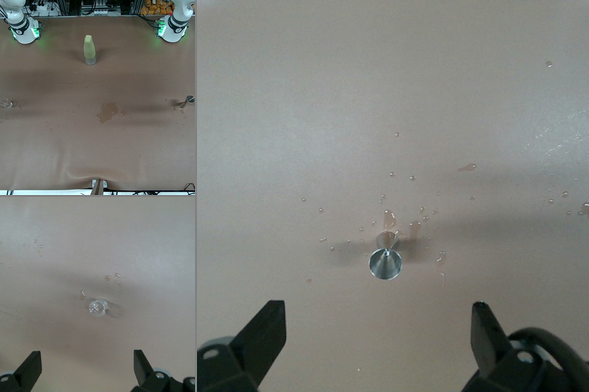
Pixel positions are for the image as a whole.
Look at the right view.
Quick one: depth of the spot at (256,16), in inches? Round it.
21 inches

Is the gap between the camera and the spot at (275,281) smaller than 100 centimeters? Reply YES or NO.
YES

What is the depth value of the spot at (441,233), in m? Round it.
0.57 meters

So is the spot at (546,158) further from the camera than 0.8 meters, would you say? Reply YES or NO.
NO

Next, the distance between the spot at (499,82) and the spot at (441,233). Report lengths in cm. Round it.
28 centimeters

